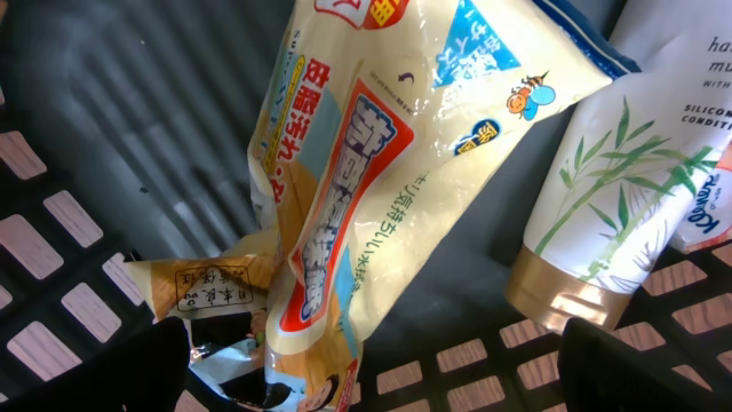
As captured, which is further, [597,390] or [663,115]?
[663,115]

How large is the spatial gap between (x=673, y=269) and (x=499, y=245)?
0.08 meters

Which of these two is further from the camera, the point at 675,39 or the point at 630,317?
the point at 630,317

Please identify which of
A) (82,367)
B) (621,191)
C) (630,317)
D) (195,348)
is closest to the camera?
(82,367)

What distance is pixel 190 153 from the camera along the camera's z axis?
7.06 inches

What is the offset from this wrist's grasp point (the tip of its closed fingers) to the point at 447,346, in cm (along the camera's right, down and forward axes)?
(4.6, 4.5, 11.4)

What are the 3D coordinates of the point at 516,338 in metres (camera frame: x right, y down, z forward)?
(0.078, 0.068, 0.193)

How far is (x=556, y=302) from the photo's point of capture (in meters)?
0.15

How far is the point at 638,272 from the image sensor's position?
0.15 meters

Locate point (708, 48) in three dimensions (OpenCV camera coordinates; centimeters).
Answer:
(11.6, -5.4, 12.5)

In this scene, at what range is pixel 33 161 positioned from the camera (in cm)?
15.5

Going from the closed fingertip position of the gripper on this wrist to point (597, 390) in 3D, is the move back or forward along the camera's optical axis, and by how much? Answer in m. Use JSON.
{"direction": "back", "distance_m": 0.018}

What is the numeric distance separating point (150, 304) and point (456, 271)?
0.15m

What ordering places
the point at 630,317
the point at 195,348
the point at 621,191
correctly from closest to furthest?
the point at 195,348
the point at 621,191
the point at 630,317

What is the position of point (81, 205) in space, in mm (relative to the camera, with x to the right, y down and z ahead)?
(-131, -1, 169)

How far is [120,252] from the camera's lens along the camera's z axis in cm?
17.8

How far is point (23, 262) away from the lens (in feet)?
0.46

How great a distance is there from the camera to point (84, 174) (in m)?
0.17

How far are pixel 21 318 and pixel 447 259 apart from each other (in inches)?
7.21

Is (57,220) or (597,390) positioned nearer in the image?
(597,390)

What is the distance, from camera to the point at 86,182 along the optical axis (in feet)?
0.57

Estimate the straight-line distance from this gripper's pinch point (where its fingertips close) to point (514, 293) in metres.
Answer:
0.10

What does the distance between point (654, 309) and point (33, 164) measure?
283mm

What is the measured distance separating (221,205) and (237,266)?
0.223 feet

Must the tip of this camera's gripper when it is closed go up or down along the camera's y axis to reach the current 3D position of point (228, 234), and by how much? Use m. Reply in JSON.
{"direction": "up", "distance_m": 0.019}

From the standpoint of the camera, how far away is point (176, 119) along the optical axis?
0.566ft

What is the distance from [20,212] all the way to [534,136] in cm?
22.2
